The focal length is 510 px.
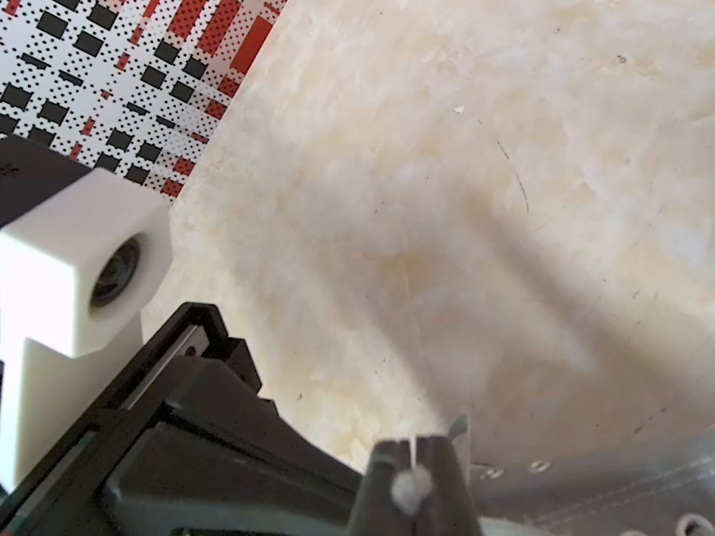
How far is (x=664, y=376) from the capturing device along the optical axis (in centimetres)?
19.0

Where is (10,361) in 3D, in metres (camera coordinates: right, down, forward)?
(-0.082, 0.020, 0.135)

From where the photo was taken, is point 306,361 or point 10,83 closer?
point 306,361

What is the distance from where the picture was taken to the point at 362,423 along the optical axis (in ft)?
0.987

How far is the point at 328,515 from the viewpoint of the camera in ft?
0.506

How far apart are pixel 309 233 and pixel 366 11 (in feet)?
0.601

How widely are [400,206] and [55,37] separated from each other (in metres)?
0.427

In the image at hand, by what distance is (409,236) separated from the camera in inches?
12.08

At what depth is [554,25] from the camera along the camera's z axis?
26.1 cm

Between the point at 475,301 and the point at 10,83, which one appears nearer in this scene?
the point at 475,301

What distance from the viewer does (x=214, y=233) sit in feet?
1.648

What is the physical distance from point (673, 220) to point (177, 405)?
19.5 centimetres

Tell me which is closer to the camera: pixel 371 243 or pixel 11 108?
pixel 371 243

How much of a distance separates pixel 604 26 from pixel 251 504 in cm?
25.0

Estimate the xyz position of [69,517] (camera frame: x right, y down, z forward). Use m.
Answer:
(-0.074, 0.059, 0.150)

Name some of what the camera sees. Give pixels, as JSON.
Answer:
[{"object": "lace tuft", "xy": [411, 489]}]

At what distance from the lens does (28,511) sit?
0.501 ft

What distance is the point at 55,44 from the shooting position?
0.521 m
